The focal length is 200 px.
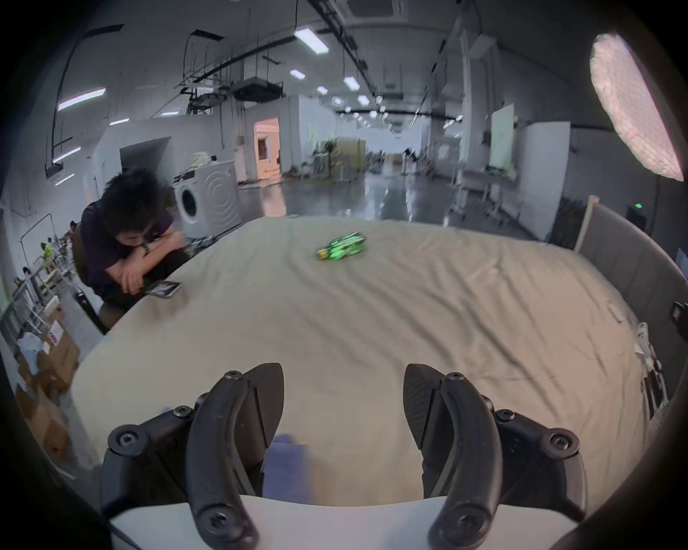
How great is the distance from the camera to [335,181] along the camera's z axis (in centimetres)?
513.0

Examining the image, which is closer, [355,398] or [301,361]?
[355,398]

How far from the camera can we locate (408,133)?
17.639ft

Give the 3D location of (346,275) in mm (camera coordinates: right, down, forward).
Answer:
(7, -2, 540)

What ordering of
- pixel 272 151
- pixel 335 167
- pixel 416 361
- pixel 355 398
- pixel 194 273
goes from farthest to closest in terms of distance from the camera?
pixel 272 151 → pixel 335 167 → pixel 194 273 → pixel 416 361 → pixel 355 398

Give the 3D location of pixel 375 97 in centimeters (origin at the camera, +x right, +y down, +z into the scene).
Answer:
(104.4, -597.7, 506.8)

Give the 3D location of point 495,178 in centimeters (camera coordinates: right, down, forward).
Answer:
(232.5, -149.5, 234.4)

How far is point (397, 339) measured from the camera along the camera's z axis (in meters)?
0.36

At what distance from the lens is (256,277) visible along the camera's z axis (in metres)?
0.53

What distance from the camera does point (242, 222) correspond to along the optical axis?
96.42 inches

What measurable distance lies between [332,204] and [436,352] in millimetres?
3284

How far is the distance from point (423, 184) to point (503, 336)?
5549mm

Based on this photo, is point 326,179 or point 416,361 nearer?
point 416,361

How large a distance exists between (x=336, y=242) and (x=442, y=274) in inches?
12.97

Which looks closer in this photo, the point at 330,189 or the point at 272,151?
the point at 330,189

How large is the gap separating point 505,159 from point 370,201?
270.2cm

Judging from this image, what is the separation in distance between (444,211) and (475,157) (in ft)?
10.01

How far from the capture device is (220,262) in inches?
24.23

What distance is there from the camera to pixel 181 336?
34.2 centimetres

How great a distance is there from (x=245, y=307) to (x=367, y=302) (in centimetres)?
27.9

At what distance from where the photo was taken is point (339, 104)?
5455 mm

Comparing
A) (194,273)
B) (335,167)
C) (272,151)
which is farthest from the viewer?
(272,151)

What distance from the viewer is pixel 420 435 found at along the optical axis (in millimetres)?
75
